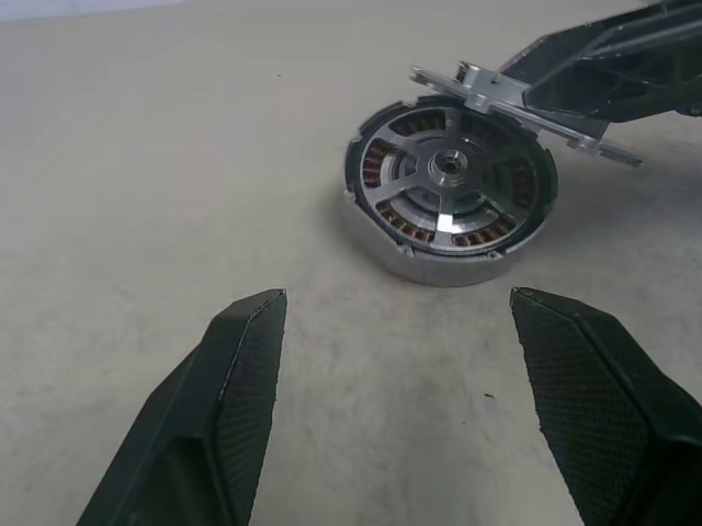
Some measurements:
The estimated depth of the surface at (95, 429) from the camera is 5 in.
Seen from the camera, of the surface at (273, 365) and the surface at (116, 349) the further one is the surface at (116, 349).
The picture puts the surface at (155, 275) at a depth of 7 in.
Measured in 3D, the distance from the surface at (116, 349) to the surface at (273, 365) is 3 in.
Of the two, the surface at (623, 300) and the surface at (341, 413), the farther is the surface at (623, 300).
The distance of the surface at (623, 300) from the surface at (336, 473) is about 5 in.
